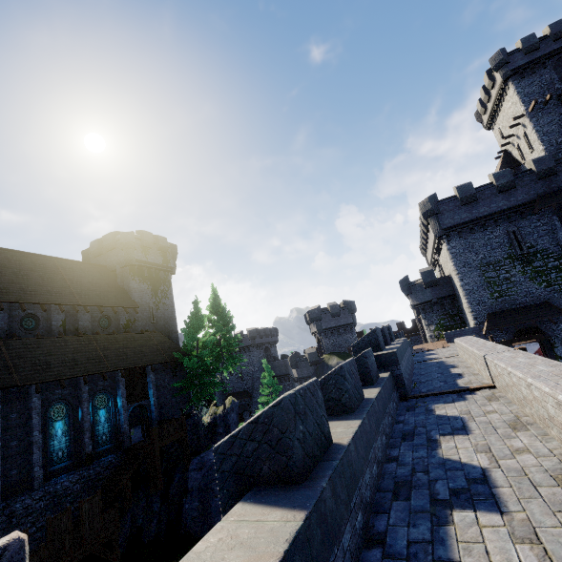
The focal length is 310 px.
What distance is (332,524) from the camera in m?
3.30

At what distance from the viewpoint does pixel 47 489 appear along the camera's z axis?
18.2m

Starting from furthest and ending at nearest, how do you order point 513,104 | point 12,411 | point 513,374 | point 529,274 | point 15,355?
point 513,104 > point 529,274 > point 15,355 > point 12,411 > point 513,374

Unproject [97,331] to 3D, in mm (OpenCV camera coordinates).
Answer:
(-15657, 4314, 26112)

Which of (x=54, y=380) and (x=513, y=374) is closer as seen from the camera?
(x=513, y=374)

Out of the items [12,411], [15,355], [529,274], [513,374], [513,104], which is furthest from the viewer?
[513,104]

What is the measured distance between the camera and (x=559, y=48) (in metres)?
31.4

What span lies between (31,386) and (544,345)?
125 feet

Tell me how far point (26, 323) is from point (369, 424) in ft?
87.0

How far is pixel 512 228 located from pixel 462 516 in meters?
30.2

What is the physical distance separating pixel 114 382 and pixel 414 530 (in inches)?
1006

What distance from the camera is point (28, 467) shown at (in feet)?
59.0

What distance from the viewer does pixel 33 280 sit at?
2463 centimetres

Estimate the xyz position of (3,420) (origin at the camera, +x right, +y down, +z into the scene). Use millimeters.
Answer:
(-15892, 7966, 17553)

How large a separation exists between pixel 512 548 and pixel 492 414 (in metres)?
4.99

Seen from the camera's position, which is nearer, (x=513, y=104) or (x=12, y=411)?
(x=12, y=411)

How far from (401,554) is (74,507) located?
919 inches

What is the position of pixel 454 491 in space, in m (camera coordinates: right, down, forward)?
(2.63, 3.20, 4.68)

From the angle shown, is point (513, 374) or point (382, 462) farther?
point (513, 374)

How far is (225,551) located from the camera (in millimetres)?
2620

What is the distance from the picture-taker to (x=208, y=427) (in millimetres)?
30777

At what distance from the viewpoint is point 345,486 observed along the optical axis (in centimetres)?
396

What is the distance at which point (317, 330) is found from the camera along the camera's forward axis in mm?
44430
